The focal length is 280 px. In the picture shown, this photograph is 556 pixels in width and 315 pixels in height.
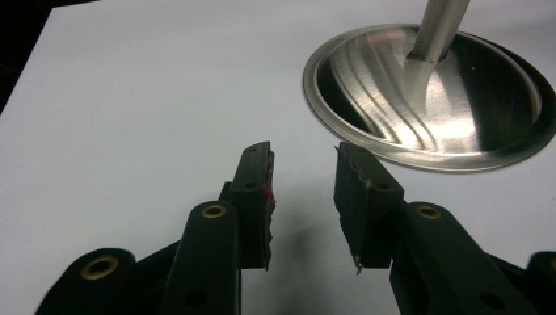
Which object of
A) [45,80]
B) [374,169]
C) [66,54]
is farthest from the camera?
[66,54]

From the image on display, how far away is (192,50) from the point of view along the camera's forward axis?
0.223 m

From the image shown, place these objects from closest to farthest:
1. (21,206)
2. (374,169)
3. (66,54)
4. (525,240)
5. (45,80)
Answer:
(374,169) → (525,240) → (21,206) → (45,80) → (66,54)

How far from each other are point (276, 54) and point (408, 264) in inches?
7.20

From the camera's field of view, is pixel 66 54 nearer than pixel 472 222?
No

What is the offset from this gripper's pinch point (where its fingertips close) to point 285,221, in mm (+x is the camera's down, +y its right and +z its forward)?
(21, -7, 12)

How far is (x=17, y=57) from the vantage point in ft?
3.351

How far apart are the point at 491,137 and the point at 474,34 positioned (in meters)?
0.116

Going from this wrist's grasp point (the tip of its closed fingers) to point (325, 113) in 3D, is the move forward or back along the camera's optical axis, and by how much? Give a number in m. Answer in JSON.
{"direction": "forward", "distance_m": 0.048}

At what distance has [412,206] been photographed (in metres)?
0.069

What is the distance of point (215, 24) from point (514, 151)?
0.234 meters

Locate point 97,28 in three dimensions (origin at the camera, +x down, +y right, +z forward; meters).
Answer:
(-0.119, -0.165, 0.259)

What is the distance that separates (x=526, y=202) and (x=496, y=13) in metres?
0.188

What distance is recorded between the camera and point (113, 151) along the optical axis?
158 millimetres

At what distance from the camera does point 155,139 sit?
0.162 metres

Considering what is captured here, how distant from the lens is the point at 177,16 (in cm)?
26.6

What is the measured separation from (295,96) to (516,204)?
0.122m

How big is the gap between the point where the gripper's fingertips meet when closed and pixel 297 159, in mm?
34

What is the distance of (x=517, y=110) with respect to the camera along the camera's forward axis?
0.494 feet

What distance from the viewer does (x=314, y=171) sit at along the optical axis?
14.0 cm

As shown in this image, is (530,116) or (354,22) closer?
(530,116)

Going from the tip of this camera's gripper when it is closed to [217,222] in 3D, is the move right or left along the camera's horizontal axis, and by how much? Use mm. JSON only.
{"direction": "left", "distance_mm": 24}

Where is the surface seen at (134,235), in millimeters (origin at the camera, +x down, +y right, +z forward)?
(34, -63, 124)

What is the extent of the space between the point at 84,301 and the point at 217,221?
0.028m

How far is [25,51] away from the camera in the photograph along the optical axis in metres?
1.020

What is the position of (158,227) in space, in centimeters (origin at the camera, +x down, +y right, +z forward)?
(3.1, -5.3, 12.6)

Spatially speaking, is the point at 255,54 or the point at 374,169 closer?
the point at 374,169
